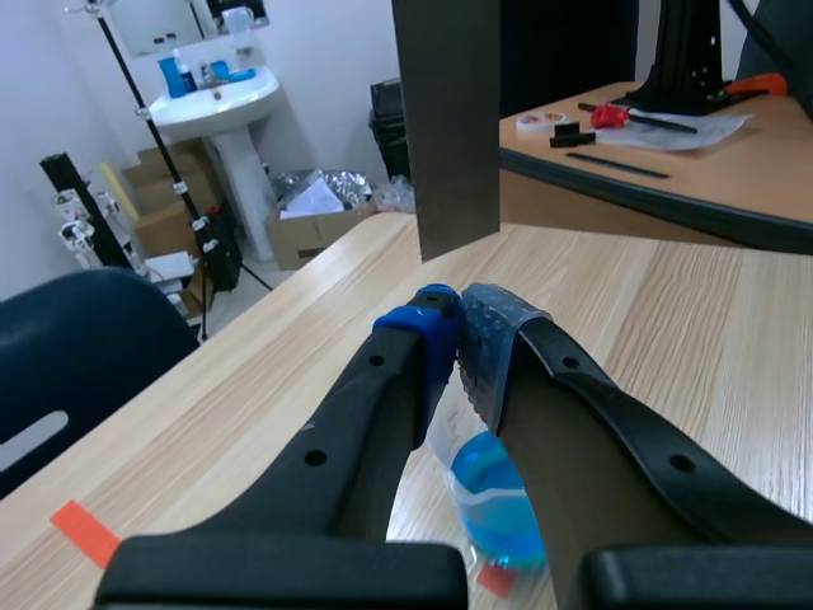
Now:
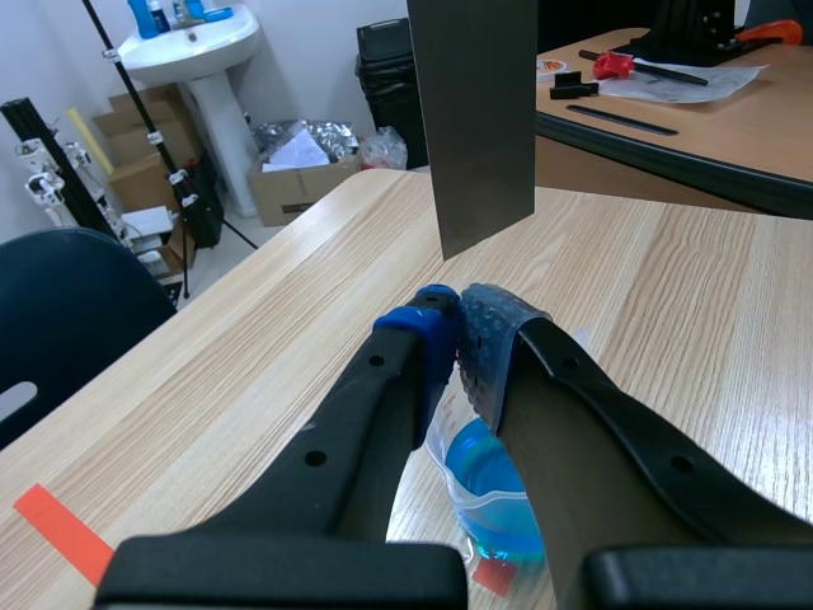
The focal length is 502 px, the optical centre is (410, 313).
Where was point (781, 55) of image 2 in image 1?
[767, 105]
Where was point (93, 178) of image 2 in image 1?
[120, 226]
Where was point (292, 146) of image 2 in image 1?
[309, 194]
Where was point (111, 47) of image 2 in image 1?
[143, 106]
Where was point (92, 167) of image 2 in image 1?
[119, 215]
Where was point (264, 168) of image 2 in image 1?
[282, 215]
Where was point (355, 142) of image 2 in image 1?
[368, 190]
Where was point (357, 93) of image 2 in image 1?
[371, 144]
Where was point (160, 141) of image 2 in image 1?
[185, 191]
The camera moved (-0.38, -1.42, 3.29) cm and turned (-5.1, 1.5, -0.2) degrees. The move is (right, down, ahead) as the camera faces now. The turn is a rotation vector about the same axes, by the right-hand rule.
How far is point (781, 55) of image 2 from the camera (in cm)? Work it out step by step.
Same point in image 1: (767, 105)
Lens distortion: small
Without the rotation = (767, 105) rotated by (5.1, -1.5, 0.2) degrees = (763, 56)
Parallax in x = 763 − 781 = -18 px
Pixels from centre = 763 − 410 = 353 px
Depth = (focal length × move right − pixels from centre × move ahead) / parallax = (502 × (-0.38) − 353 × 3.29) / (-18) = (-190.76 − 1161.37) / (-18) = -1352.13 / (-18) = 75.1 cm
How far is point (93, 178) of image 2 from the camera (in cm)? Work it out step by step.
Same point in image 1: (120, 226)
Lens distortion: small
Without the rotation = (120, 226) rotated by (5.1, -1.5, 0.2) degrees = (97, 176)
Parallax in x = 97 − 93 = 4 px, too small to triangulate
Estimated depth ≈ 176.7 cm
